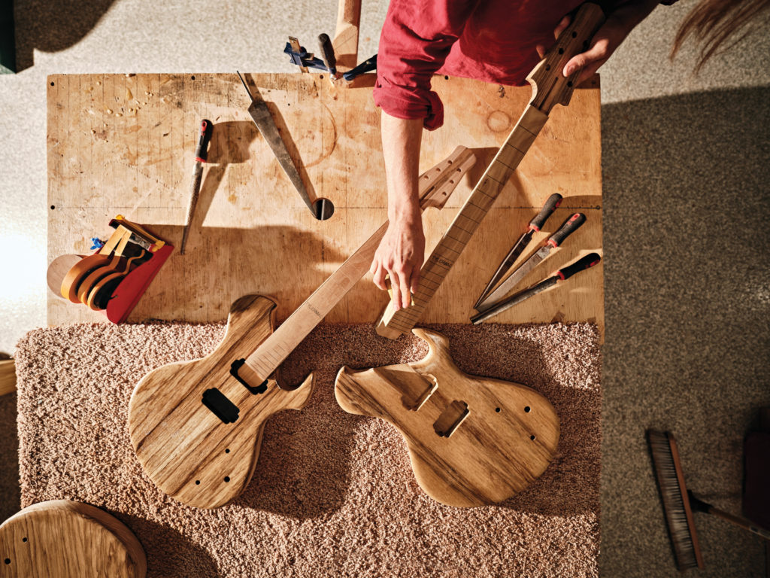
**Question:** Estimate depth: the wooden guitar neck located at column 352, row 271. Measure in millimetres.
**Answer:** Approx. 1039 mm.

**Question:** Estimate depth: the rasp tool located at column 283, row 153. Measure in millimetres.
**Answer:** Approx. 1097 mm.

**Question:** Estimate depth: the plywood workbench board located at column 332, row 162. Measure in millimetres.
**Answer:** Approx. 1110 mm.

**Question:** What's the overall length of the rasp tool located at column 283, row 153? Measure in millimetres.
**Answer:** Approx. 378 mm.

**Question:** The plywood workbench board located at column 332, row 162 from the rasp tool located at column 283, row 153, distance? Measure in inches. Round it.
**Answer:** Approx. 4 in.

